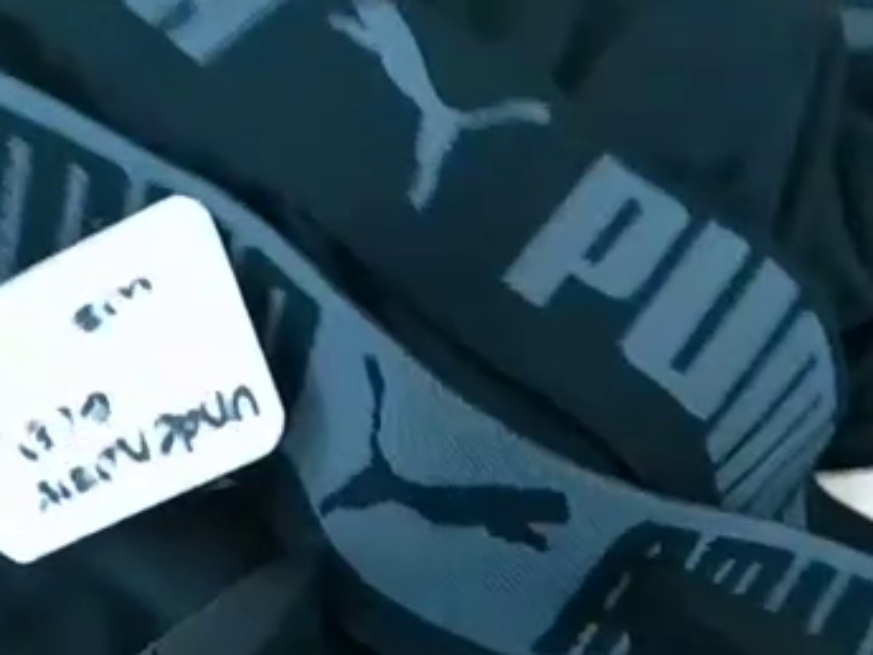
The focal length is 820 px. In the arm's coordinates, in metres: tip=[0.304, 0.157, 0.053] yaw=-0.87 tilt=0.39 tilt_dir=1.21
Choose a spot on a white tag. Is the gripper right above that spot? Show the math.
White tag: at (97, 379)
Going straight down, the gripper lands at: (485, 587)
Error right in the image ≈ -0.051 m
Error up in the image ≈ 0.028 m
Image right, in the arm's axes = (cos(yaw), sin(yaw)) = (cos(-0.87), sin(-0.87)) = (0.645, -0.764)
Image up, in the arm's axes = (-sin(yaw), cos(yaw)) = (0.764, 0.645)
Move = error right · image right + error up · image up = -0.051 · (0.645, -0.764) + 0.028 · (0.764, 0.645) = (-0.012, 0.057) m
Target = tip + move = (0.304, 0.157) + (-0.012, 0.057) = (0.292, 0.214) m
Distance to move = √((-0.012)² + 0.057²) = 0.058 m
Lined up (within 0.02 m)? 0.058 ≥ 0.02, so no
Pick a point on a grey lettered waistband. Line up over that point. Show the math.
Grey lettered waistband: at (452, 503)
Going straight down, the gripper lands at: (485, 587)
Error right in the image ≈ -0.005 m
Error up in the image ≈ 0.012 m
Image right, in the arm's axes = (cos(yaw), sin(yaw)) = (cos(-0.87), sin(-0.87)) = (0.645, -0.764)
Image up, in the arm's axes = (-sin(yaw), cos(yaw)) = (0.764, 0.645)
Move = error right · image right + error up · image up = -0.005 · (0.645, -0.764) + 0.012 · (0.764, 0.645) = (0.006, 0.012) m
Target = tip + move = (0.304, 0.157) + (0.006, 0.012) = (0.310, 0.169) m
Distance to move = √(0.006² + 0.012²) = 0.013 m
Lined up to begin with (within 0.02 m)? 0.013 < 0.02, so yes
